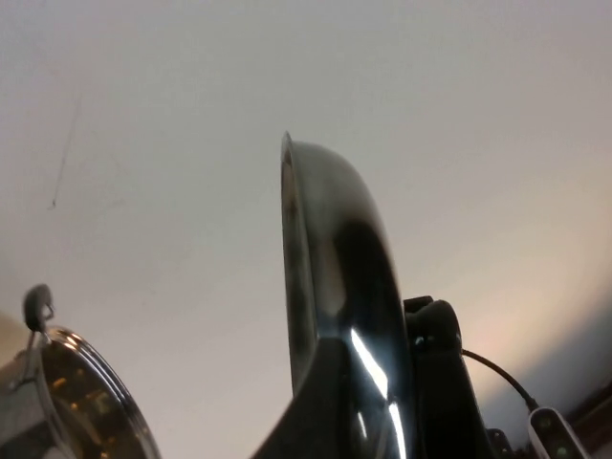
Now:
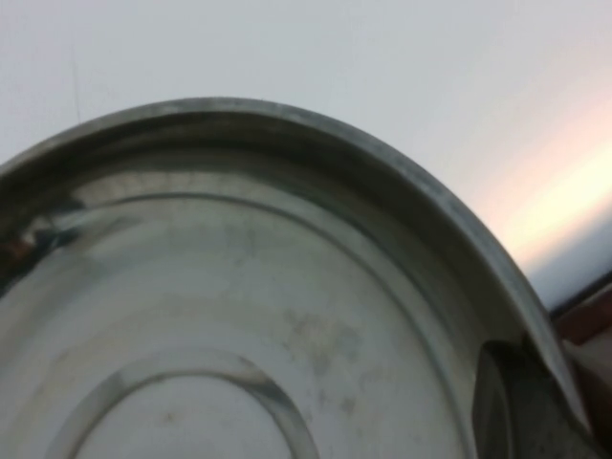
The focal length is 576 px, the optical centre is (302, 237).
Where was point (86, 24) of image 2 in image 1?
[117, 57]
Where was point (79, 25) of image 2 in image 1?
[112, 56]
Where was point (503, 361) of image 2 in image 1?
on the gripper
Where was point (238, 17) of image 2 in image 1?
[227, 82]
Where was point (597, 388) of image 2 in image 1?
on the gripper
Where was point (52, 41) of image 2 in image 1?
[87, 63]
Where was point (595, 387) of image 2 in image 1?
on the gripper
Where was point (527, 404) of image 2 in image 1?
on the gripper
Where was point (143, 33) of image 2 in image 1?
[156, 76]
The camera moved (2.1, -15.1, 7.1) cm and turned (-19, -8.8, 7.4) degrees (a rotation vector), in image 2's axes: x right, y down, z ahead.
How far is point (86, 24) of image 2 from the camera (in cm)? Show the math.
Match in image 1: (117, 57)
Lens distortion: small
Without the rotation = (117, 57) rotated by (19, 8.8, -7.4) degrees = (151, -147)
Shift in y = -147 - 24 = -171 px
Pixels from centre = -147 - 237 = -384 px
Depth = (focal length * move down - pixels from centre * move ahead) / shift = (576 * (-15.1) - (-384) * 7.1) / (-171) = (-8697.6 - (-2726.4)) / (-171) = -5971.2 / (-171) = 34.9 cm
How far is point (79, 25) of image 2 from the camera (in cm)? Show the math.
Match in image 1: (112, 56)
Lens distortion: small
Without the rotation = (112, 56) rotated by (19, 8.8, -7.4) degrees = (146, -147)
Shift in y = -147 - 25 = -172 px
Pixels from centre = -147 - 237 = -384 px
Depth = (focal length * move down - pixels from centre * move ahead) / shift = (576 * (-15.1) - (-384) * 7.1) / (-172) = (-8697.6 - (-2726.4)) / (-172) = -5971.2 / (-172) = 34.7 cm
